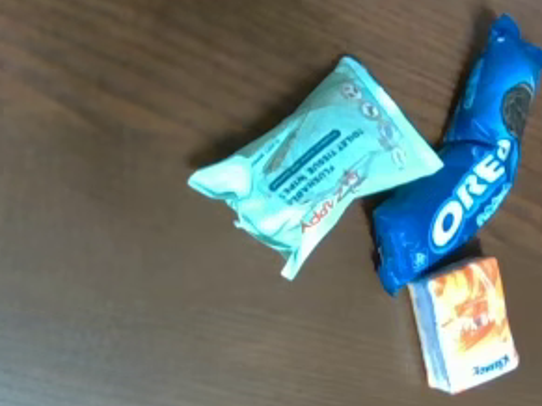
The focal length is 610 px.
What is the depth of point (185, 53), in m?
0.335
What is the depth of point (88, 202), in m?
0.323
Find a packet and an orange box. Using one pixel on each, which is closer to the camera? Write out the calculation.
Packet: at (347, 148), depth ≈ 32.0 cm
Orange box: at (459, 304), depth ≈ 36.1 cm
Compare the depths: 32.0 < 36.1
Answer: packet
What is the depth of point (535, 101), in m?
0.409
